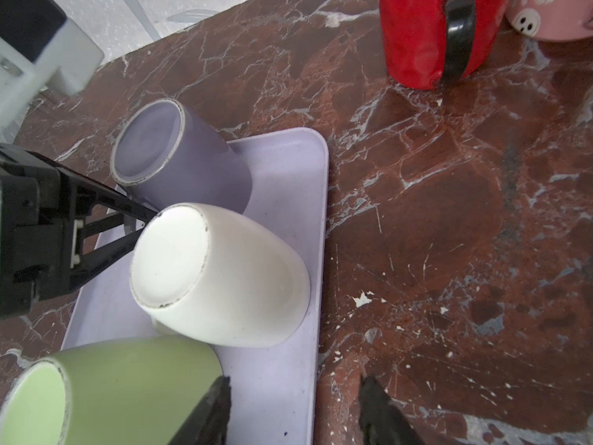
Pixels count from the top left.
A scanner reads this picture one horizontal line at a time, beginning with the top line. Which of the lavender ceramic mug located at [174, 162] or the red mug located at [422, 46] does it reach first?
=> the red mug
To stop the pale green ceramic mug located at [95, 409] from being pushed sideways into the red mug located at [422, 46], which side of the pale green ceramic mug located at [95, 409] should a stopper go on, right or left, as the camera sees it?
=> right
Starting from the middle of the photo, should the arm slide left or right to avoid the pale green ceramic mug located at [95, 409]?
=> right
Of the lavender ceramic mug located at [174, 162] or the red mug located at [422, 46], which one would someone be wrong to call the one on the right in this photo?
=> the lavender ceramic mug
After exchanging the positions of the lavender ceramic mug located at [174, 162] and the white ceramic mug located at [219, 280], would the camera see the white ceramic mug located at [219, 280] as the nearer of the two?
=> no
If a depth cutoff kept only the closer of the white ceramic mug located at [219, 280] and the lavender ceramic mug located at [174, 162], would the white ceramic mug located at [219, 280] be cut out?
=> no
